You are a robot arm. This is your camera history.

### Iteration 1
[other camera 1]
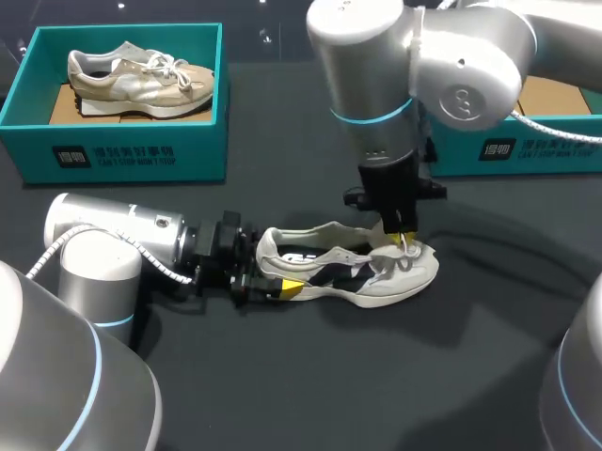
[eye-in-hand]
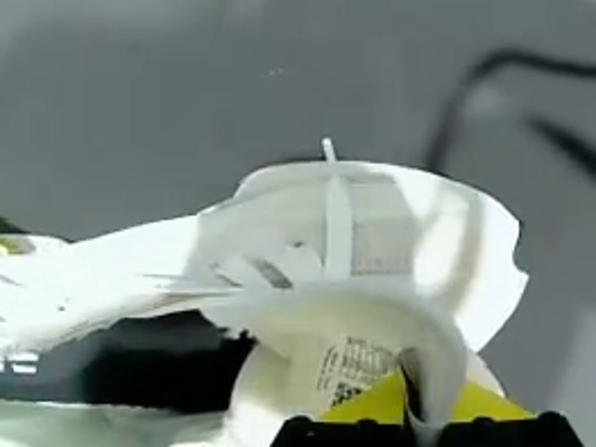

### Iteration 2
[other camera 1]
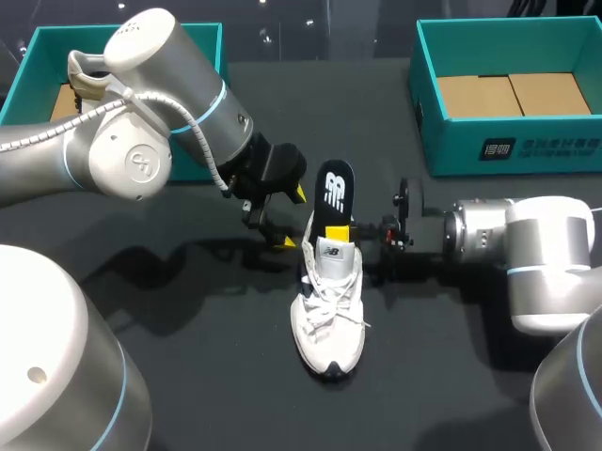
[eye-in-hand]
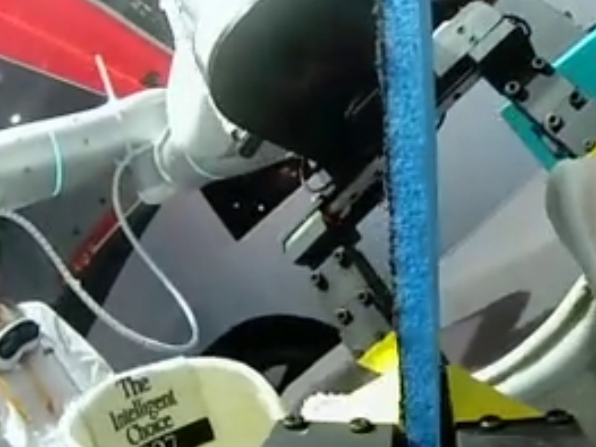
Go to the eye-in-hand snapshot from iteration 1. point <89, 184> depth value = 8.7 inches
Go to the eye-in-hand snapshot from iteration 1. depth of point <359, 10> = 8.5 inches
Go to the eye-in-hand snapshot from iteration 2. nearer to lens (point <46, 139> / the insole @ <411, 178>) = the insole @ <411, 178>
